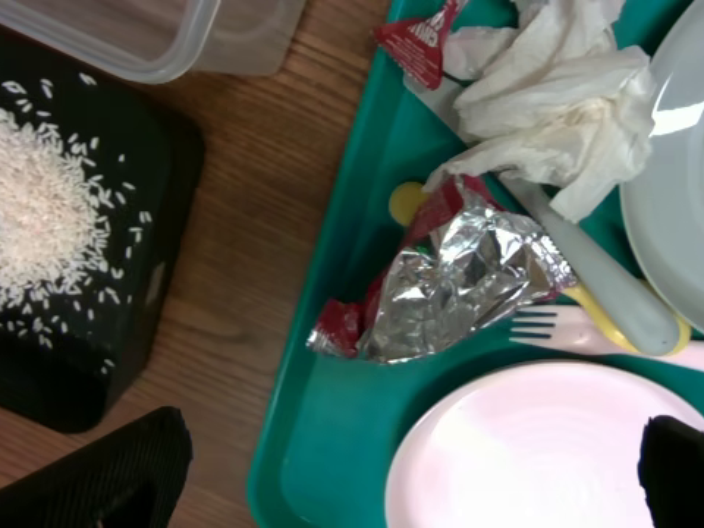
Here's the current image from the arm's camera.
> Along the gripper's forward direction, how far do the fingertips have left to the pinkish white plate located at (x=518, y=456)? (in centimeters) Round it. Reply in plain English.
Looking down the gripper's axis, the fingertips are behind the pinkish white plate located at (x=518, y=456) by 12 cm.
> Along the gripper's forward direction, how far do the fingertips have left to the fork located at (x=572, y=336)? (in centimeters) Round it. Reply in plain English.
Looking down the gripper's axis, the fingertips are behind the fork located at (x=572, y=336) by 13 cm.
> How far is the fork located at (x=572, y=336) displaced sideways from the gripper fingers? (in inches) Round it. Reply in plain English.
Seen from the wrist camera, the fork located at (x=572, y=336) is offset from the fingertips by 3 in right.
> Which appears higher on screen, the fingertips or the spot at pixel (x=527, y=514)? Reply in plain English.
In the photo, the fingertips appear higher than the spot at pixel (x=527, y=514).
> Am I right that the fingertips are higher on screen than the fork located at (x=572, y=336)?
No.
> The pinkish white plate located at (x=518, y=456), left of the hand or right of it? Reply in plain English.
To line up with the pinkish white plate located at (x=518, y=456), the gripper must shift right.
